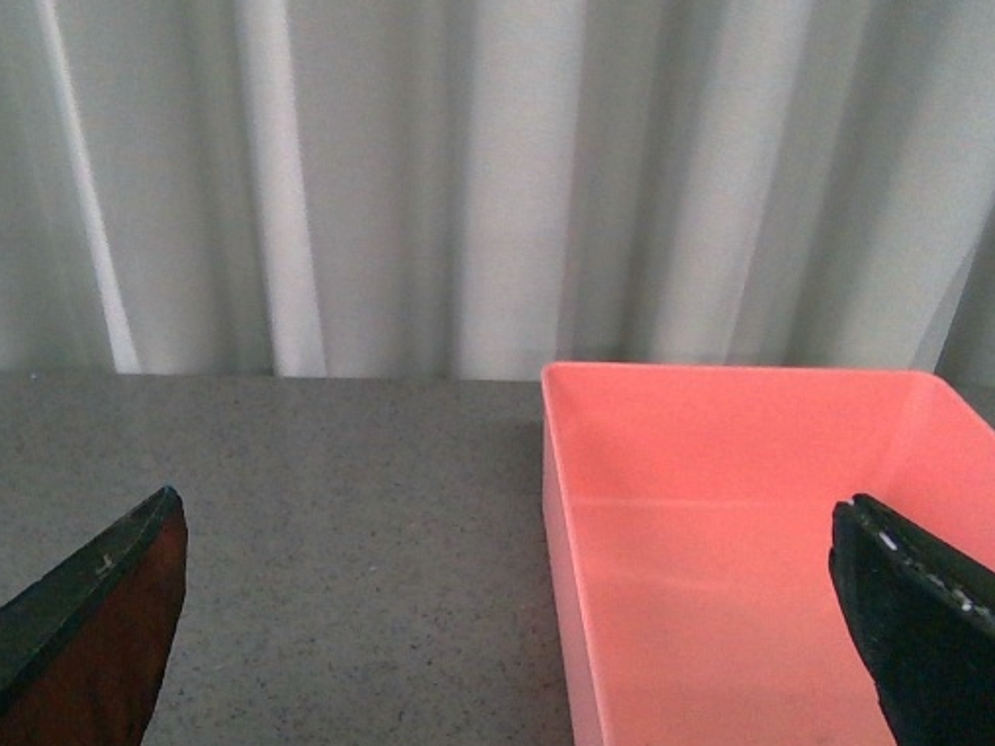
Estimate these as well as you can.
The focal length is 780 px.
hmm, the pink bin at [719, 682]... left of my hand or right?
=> The answer is right.
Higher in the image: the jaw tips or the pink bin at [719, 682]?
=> The jaw tips are higher in the image.
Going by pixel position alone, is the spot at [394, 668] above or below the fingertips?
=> The spot at [394, 668] appears below the fingertips in the picture.
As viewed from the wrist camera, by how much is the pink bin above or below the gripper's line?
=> It's 29.2 centimeters down.
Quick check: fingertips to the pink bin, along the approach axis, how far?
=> Approx. 18.9 centimeters.
